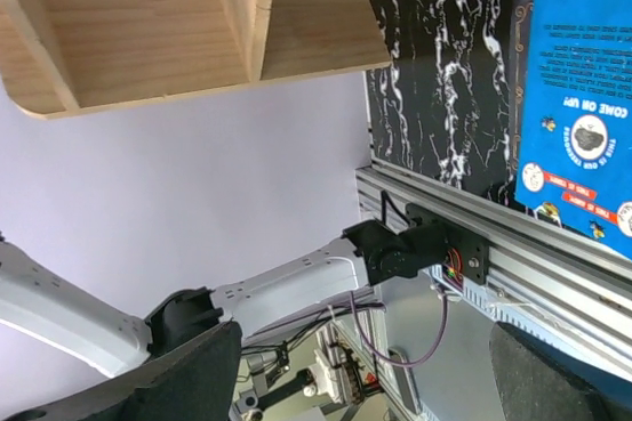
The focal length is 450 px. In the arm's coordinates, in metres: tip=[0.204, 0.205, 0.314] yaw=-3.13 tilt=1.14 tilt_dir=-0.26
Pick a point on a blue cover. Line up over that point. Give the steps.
Blue cover: at (618, 58)
Where the gripper would land: right of the image
Error right in the image ≈ -0.094 m
Error up in the image ≈ 0.049 m
Image right, in the arm's axes = (cos(yaw), sin(yaw)) = (cos(-3.13), sin(-3.13)) = (-1.000, -0.012)
Image up, in the arm's axes = (-sin(yaw), cos(yaw)) = (0.012, -1.000)
Move = error right × image right + error up × image up = -0.094 × (-1.000, -0.012) + 0.049 × (0.012, -1.000) = (0.095, -0.048) m
Goal = tip + move = (0.204, 0.205) + (0.095, -0.048) = (0.299, 0.157) m
Length of the move = √(0.095² + (-0.048)²) = 0.106 m
Lined up before moving (within 0.02 m)? 0.106 ≥ 0.02, so no
